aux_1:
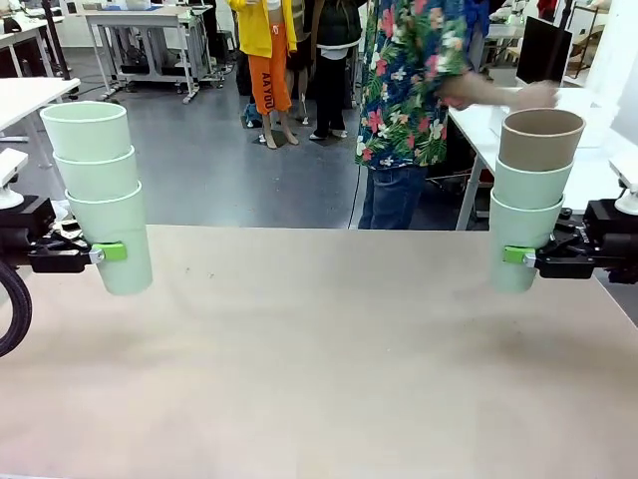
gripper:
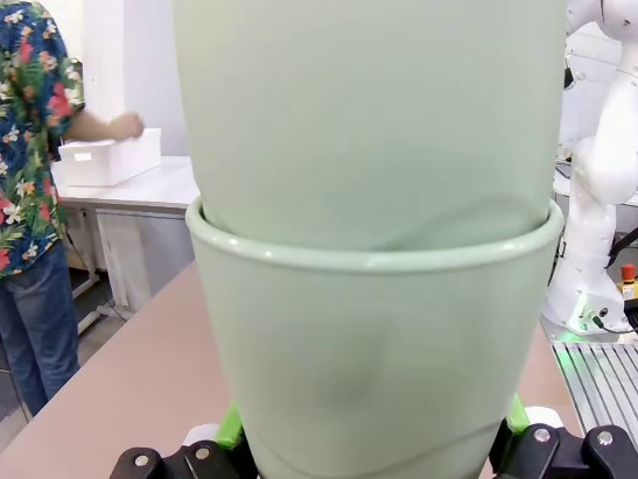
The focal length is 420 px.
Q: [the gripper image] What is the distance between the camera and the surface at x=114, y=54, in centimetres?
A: 164
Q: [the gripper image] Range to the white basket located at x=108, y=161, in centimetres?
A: 129
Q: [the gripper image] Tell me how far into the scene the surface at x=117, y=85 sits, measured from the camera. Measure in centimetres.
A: 170
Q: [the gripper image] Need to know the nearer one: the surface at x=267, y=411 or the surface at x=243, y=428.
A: surface at x=267, y=411
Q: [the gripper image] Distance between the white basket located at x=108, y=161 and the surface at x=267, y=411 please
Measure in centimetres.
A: 142
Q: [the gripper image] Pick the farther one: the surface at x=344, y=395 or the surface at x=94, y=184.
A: surface at x=94, y=184
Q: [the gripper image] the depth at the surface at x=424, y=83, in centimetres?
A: 5
